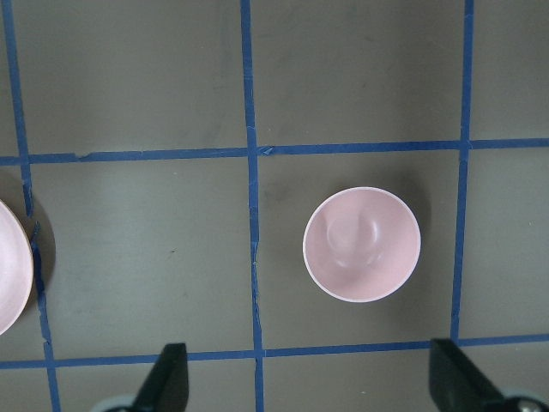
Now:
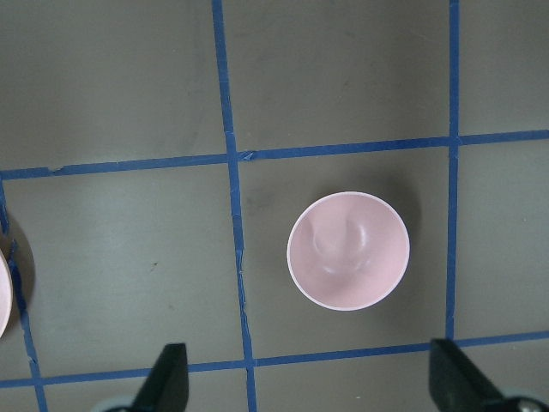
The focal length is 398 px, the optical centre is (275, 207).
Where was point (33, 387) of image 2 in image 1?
[45, 369]
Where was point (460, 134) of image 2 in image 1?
[470, 138]
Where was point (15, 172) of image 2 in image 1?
[42, 157]
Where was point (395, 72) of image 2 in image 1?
[411, 76]
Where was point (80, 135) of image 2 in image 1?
[108, 123]
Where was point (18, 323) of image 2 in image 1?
[35, 304]
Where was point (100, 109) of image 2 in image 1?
[129, 99]
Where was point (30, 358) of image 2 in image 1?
[44, 339]
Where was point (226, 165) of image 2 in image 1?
[246, 158]
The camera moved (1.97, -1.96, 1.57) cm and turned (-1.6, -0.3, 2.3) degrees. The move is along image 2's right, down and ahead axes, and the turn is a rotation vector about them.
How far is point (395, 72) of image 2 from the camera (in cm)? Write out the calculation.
In image 1: (411, 76)
Lens distortion: small
With the camera's turn undone = (411, 76) rotated by (1.6, 0.3, -2.3) degrees = (409, 58)
Parallax in x = 409 - 395 = 14 px
Pixels from centre = 409 - 275 = 134 px
Depth = (focal length * move right - pixels from centre * move ahead) / parallax = (398 * 1.97 - 134 * 1.57) / 14 = (784.06 - 210.38) / 14 = 573.68 / 14 = 41.0 cm
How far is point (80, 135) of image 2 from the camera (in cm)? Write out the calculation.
In image 1: (108, 123)
Lens distortion: small
With the camera's turn undone = (108, 123) rotated by (1.6, 0.3, -2.3) degrees = (106, 118)
Parallax in x = 106 - 80 = 26 px
Pixels from centre = 106 - 275 = -169 px
Depth = (focal length * move right - pixels from centre * move ahead) / parallax = (398 * 1.97 - (-169) * 1.57) / 26 = (784.06 - (-265.33)) / 26 = 1049.39 / 26 = 40.4 cm
